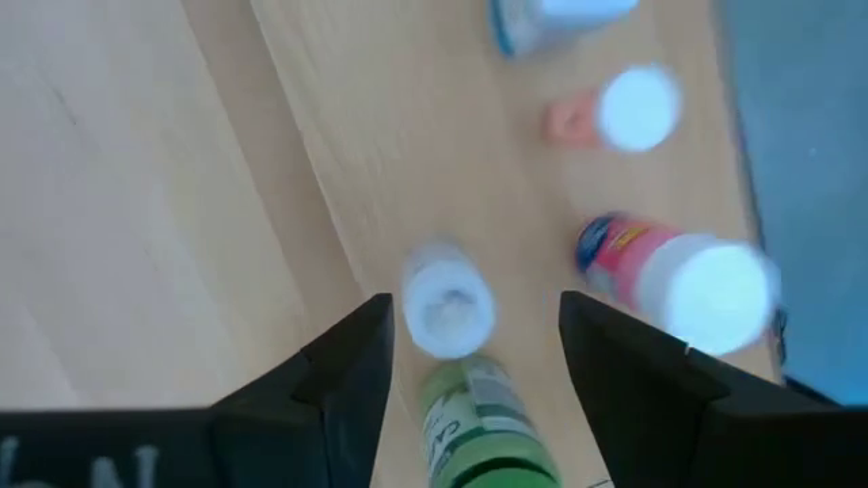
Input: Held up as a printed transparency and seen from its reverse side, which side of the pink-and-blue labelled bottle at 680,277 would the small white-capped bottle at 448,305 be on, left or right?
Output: Right.
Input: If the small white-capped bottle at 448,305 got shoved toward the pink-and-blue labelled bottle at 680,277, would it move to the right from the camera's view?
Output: Yes.
